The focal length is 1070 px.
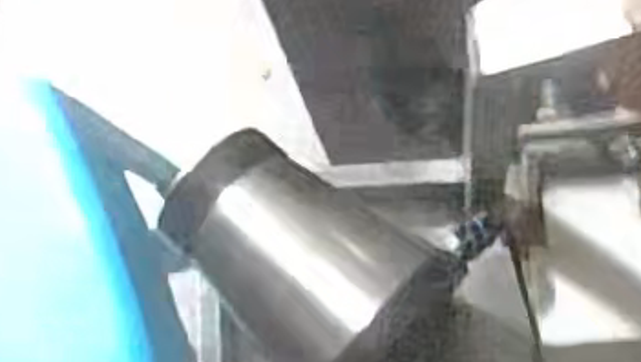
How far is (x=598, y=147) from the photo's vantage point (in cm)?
55.5

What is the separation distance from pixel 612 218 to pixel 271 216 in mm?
188

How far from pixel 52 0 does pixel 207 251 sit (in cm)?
104.1

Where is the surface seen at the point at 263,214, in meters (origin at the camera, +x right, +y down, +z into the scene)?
(-0.026, 0.016, 0.509)

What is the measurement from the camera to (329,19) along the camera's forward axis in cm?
76.0

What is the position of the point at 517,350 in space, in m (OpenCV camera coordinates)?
(0.104, 0.090, 0.555)

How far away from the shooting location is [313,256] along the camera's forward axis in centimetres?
50.0

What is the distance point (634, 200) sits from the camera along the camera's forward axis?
56.3 cm

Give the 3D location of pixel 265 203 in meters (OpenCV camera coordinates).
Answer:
(-0.025, 0.011, 0.509)

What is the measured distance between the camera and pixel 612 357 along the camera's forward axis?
550 millimetres

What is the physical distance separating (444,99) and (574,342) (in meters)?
0.29

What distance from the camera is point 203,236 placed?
51.7cm

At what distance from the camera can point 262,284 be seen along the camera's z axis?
51.0 centimetres

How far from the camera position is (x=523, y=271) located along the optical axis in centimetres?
56.5

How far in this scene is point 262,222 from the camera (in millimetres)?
509

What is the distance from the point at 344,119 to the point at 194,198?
1.048ft
